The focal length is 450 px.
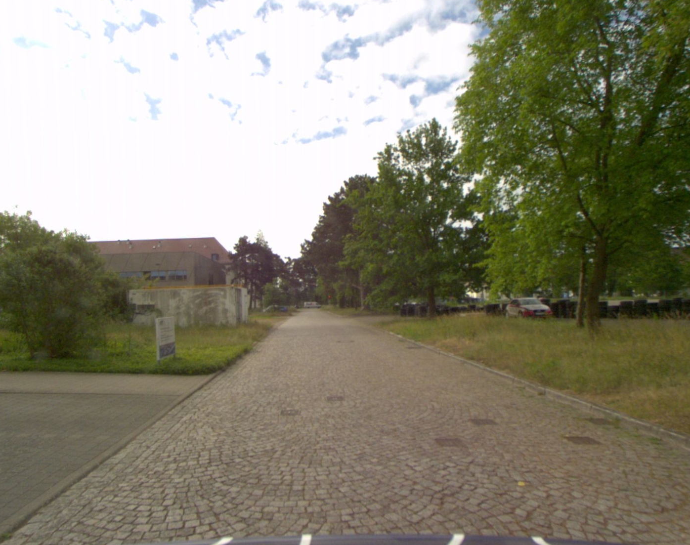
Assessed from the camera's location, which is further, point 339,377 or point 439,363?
point 439,363

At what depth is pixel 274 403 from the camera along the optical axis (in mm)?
7525

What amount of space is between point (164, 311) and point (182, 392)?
17150mm

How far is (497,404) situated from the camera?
24.6 ft

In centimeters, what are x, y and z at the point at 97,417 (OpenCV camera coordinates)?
(-384, 223, 645)

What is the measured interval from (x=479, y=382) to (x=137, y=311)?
20409mm

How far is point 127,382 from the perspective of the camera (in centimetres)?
929

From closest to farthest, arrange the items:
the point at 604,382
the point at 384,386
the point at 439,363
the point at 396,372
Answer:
the point at 604,382, the point at 384,386, the point at 396,372, the point at 439,363

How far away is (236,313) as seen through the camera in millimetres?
24446

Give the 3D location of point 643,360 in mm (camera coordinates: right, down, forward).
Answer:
(5812, 1776, 9312)

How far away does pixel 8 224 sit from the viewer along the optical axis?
73.0 feet

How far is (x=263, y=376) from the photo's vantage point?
412 inches

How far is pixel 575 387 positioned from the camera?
7.51 metres

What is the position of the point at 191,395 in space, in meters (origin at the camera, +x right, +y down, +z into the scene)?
(-3.02, 2.37, 8.31)

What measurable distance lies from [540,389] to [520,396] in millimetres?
394

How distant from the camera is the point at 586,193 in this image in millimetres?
11461

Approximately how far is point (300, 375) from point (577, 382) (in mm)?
5662

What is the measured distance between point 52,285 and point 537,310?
1003 inches

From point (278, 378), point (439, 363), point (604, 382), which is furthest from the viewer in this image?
point (439, 363)

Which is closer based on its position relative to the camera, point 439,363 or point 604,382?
point 604,382

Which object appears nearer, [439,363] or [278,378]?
[278,378]

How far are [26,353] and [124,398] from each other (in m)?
7.30

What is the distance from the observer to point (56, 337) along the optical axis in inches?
422
